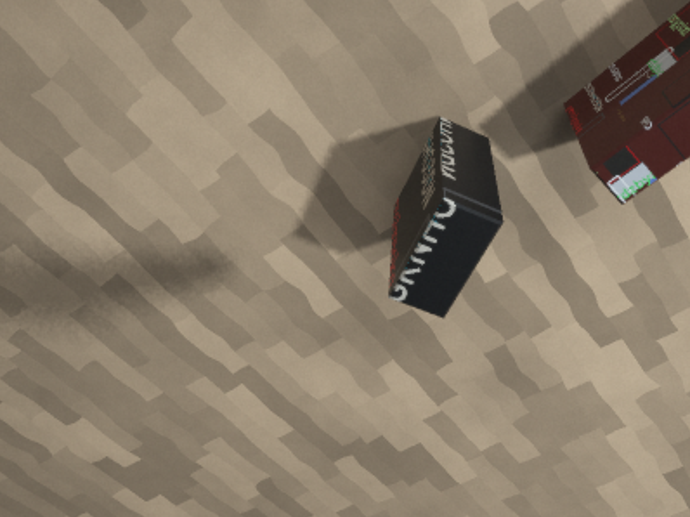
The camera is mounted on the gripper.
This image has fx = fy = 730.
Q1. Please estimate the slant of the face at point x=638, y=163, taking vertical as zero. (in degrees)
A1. 90

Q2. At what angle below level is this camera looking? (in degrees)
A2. 56

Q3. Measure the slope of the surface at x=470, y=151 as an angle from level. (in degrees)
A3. 90

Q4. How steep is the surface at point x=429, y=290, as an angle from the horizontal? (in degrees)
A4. 0

